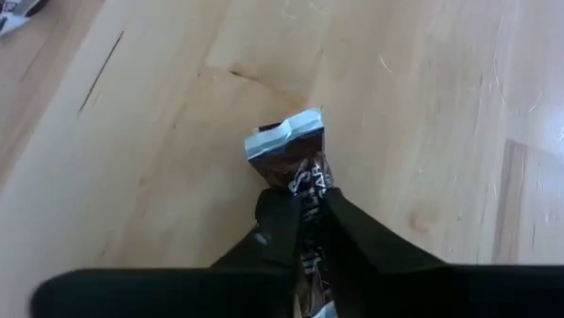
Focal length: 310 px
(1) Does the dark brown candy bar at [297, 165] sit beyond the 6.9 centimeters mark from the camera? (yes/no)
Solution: Yes.
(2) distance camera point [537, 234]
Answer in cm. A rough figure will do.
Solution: Approx. 11 centimeters.
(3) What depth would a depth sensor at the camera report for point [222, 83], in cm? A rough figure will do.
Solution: Approx. 10 centimeters.
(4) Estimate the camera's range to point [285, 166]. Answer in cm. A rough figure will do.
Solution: Approx. 9 centimeters.
